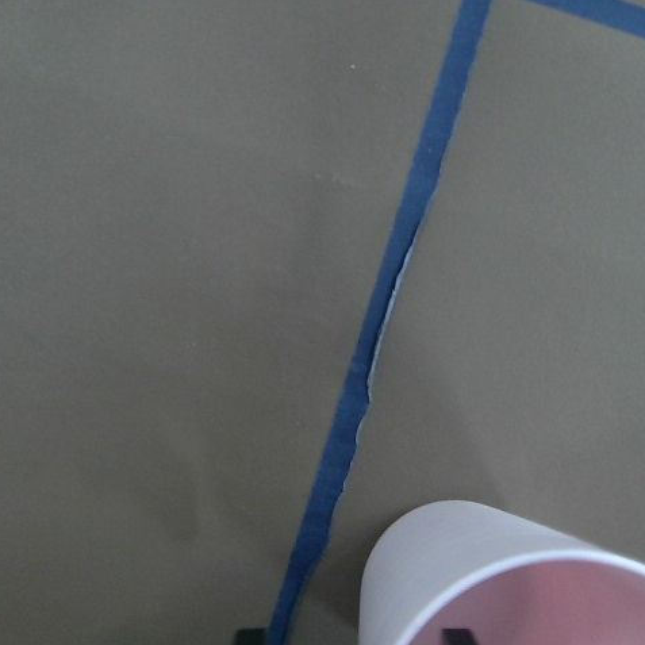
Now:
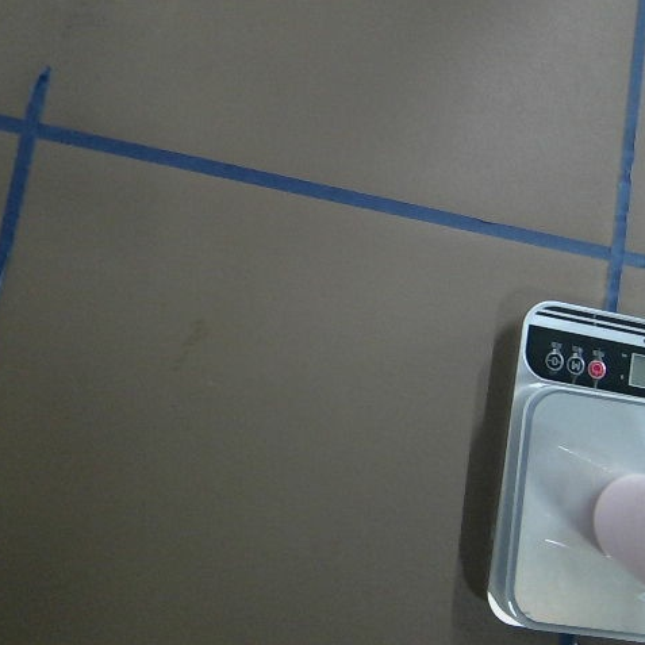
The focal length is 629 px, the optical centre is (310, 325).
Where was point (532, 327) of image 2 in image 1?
out of view
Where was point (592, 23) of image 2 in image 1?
out of view
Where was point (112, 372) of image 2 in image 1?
[594, 453]
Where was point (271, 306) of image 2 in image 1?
out of view
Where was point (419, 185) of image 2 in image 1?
out of view
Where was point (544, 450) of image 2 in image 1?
out of view
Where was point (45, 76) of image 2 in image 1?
out of view
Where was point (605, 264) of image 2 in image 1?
out of view
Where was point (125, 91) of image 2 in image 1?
out of view
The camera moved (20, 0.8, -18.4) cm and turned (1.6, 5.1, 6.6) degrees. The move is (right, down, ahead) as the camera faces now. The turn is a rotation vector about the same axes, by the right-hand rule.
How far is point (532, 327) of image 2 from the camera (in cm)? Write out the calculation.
In image 1: out of view, so can't triangulate
Estimated depth ≈ 40.4 cm
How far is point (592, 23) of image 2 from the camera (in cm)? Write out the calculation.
In image 1: out of view, so can't triangulate
Estimated depth ≈ 45.0 cm
